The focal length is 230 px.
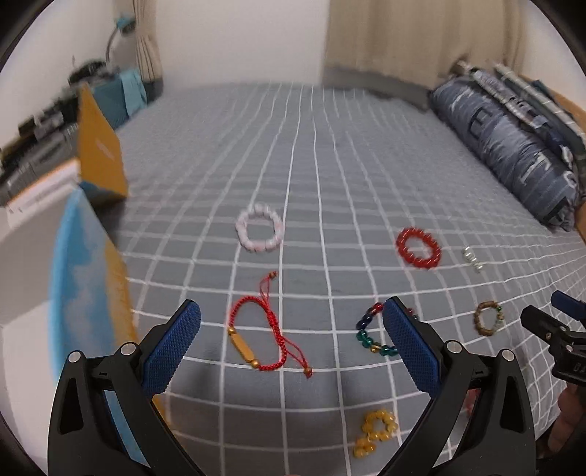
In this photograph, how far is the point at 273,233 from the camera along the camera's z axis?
0.282 meters

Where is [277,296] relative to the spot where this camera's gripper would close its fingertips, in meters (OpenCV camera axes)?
(-0.014, 0.020, 0.088)

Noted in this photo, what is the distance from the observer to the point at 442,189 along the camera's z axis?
0.422 metres

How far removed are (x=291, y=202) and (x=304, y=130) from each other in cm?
36.9

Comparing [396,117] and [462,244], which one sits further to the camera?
[396,117]

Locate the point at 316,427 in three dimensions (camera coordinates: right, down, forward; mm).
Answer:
(20, 151, 135)

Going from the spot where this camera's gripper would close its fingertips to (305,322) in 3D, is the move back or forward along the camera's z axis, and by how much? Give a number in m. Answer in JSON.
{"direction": "forward", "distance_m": 0.070}

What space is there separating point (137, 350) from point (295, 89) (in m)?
1.079

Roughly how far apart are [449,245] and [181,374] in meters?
0.381

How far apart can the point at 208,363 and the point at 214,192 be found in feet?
0.865

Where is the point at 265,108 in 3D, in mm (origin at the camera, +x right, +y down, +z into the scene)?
(-94, -485, 720)

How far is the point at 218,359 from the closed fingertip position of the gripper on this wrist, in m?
0.100

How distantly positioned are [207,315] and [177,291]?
4.5 cm

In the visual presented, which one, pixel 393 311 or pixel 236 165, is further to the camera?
pixel 236 165

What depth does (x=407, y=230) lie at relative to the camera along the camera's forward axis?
11.57 inches

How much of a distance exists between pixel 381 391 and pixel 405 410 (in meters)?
0.033

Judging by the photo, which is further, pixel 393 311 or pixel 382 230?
pixel 382 230

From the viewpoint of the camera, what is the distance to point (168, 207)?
31.2 cm

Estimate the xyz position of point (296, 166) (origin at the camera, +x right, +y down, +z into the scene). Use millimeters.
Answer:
(9, -147, 426)

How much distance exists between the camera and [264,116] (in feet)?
2.190

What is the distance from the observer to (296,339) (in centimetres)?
18.9

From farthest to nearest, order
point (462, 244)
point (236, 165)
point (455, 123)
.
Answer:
point (455, 123) → point (236, 165) → point (462, 244)

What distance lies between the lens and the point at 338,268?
248 mm

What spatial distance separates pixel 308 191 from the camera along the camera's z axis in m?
0.360

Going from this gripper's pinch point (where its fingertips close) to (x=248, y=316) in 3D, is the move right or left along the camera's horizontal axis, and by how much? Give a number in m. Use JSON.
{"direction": "left", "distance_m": 0.040}

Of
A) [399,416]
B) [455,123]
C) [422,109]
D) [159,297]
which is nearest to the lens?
[399,416]

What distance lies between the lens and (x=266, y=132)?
1.855 feet
